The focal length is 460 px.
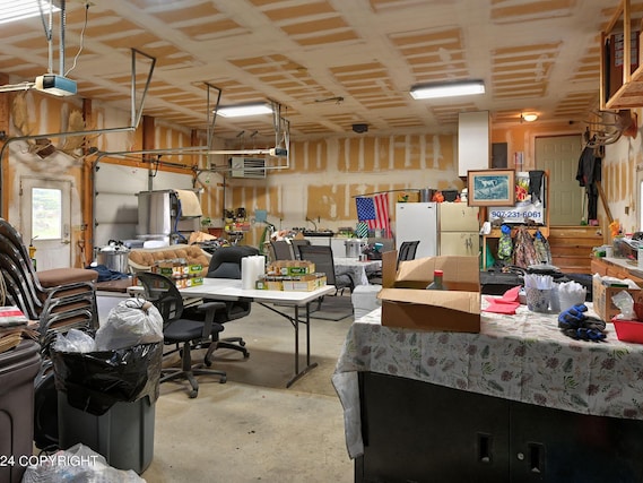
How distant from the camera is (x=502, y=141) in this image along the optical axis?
8.90m

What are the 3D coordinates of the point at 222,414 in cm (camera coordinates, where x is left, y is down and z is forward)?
(67, 117, 312)

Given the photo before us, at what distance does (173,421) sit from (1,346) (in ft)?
5.17

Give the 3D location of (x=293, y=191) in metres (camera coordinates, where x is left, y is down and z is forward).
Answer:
(0.64, -1.14, 10.52)

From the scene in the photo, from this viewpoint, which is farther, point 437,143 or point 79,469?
point 437,143

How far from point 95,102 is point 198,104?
5.08 feet

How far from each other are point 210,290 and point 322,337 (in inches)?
66.2

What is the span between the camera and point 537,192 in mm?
7505

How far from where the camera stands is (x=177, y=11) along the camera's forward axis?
13.6 ft

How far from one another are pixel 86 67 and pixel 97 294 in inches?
121

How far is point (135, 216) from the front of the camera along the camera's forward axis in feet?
26.6

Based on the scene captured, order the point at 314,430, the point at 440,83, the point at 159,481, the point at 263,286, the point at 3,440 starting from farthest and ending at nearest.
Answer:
the point at 440,83 → the point at 263,286 → the point at 314,430 → the point at 159,481 → the point at 3,440

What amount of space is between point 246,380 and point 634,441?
9.15 feet

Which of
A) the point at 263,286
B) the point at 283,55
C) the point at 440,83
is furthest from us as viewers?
the point at 440,83

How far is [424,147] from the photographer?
945 cm

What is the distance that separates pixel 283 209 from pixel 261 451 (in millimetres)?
8279

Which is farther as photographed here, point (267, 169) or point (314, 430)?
point (267, 169)

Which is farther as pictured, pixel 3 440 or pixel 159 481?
pixel 159 481

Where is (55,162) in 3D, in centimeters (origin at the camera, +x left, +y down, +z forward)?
(382, -114, 670)

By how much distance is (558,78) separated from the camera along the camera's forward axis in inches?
235

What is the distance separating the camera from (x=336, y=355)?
4416 mm

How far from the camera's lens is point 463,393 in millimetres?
1884

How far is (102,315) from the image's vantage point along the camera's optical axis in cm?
430
